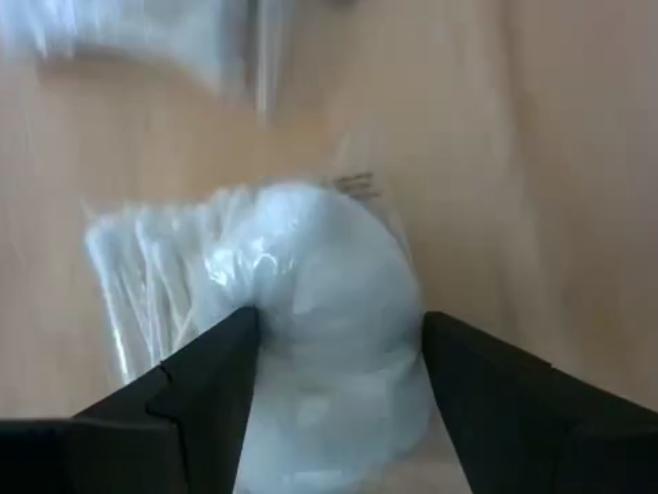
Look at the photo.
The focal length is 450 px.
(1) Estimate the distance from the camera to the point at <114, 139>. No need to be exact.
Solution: Close to 0.13 m.
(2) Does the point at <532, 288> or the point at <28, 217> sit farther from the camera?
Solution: The point at <28, 217>.
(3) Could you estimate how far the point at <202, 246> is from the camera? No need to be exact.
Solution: 0.12 m or so.
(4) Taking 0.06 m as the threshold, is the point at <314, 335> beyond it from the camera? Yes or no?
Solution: Yes
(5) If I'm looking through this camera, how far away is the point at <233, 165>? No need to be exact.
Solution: Roughly 0.13 m.
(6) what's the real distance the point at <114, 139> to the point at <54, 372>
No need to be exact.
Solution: About 0.08 m, straight-line.
